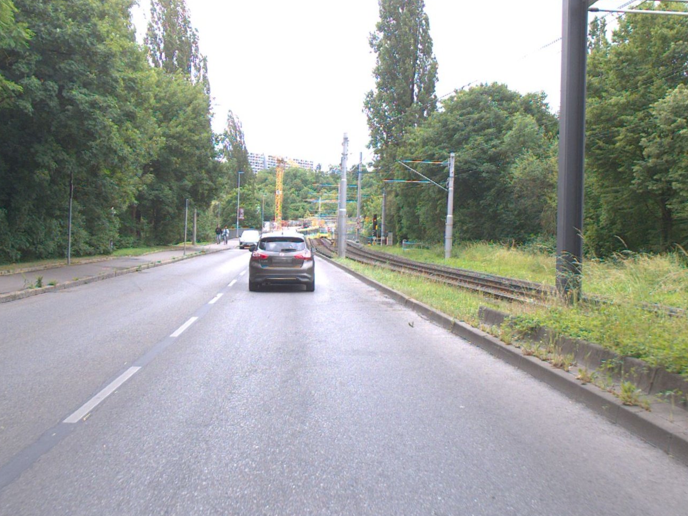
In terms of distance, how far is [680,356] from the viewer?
762 centimetres

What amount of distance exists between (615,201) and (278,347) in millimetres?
32162

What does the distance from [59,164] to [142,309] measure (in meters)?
14.2

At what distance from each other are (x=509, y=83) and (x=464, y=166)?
8981 millimetres

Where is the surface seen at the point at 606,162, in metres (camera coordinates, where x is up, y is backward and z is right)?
(4.55, -43.06, 13.12)

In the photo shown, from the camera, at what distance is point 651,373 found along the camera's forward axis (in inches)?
314

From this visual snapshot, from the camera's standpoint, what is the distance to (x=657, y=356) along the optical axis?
7.82m

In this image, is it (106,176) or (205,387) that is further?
(106,176)

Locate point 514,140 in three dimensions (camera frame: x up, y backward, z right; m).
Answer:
(7.84, -59.96, 11.91)

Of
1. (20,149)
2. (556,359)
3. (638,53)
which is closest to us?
(556,359)

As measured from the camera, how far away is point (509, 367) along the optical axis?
1036cm

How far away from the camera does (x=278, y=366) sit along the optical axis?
1038 cm

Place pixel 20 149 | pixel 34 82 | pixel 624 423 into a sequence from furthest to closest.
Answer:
pixel 20 149 → pixel 34 82 → pixel 624 423

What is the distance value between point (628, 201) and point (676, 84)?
5.49 m

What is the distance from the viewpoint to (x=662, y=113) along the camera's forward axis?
35762 mm

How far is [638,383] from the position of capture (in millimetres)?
7696

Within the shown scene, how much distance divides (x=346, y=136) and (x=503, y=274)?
1104cm

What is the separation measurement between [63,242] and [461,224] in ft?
148

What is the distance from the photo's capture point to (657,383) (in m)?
7.76

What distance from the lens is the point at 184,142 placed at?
5487 cm

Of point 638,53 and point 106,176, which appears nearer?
point 106,176

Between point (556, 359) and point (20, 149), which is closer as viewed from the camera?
point (556, 359)

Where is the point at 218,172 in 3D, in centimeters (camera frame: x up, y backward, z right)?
(558, -5861, -857)
